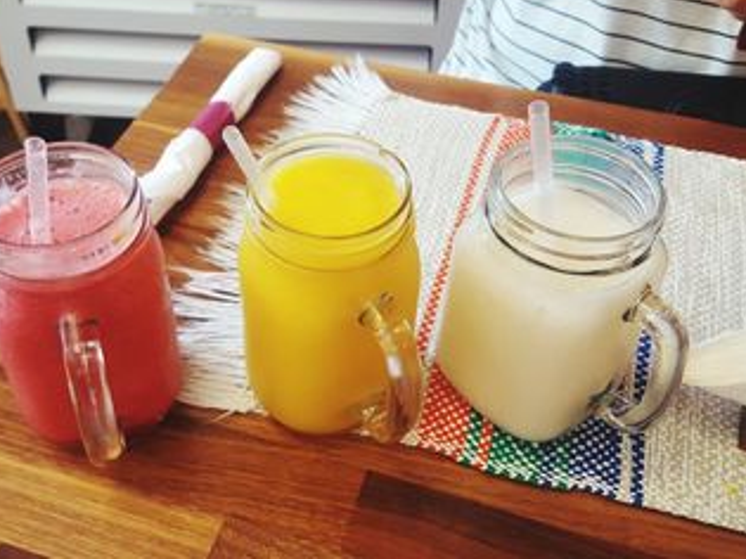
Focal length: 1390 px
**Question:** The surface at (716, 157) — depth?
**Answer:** 82.4 centimetres.

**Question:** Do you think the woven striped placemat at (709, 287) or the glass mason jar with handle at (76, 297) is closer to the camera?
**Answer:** The glass mason jar with handle.

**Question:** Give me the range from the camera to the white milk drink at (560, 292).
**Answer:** 61.6 centimetres.

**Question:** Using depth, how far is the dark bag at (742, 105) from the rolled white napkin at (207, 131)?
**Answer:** 33.6 centimetres.

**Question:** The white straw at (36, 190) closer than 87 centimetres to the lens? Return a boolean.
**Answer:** True

